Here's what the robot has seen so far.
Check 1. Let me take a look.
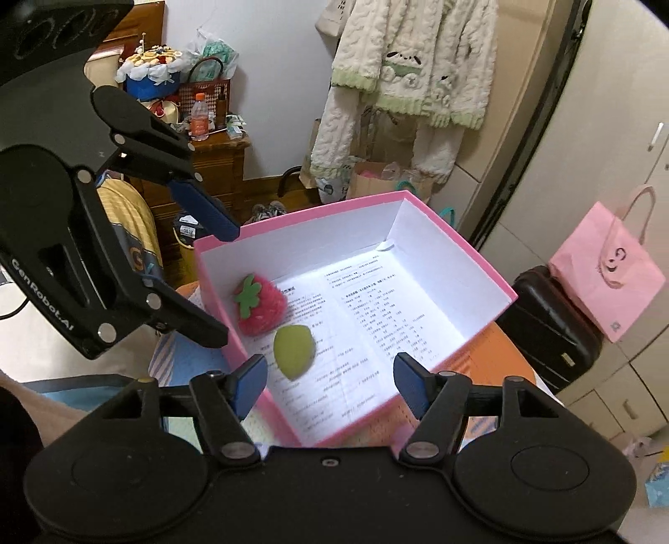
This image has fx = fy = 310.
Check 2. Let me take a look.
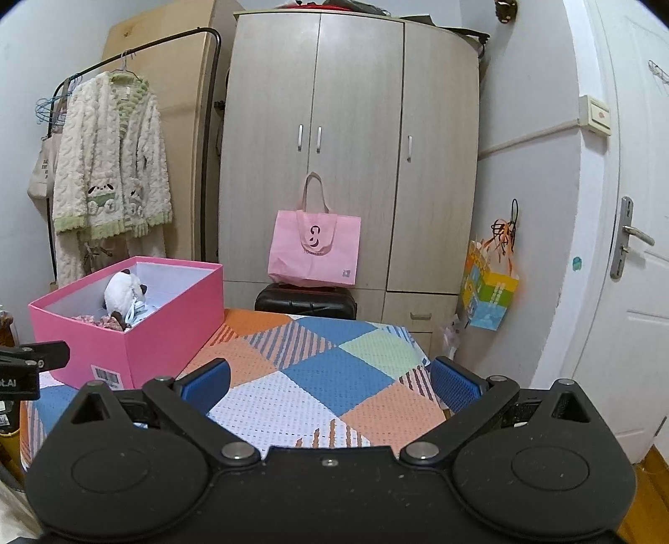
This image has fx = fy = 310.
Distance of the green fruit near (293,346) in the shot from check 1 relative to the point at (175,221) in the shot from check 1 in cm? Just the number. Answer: 88.3
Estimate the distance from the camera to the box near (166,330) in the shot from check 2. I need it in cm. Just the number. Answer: 34.4
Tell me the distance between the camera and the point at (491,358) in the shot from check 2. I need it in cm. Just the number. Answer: 94.5
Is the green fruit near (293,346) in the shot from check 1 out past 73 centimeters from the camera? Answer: no
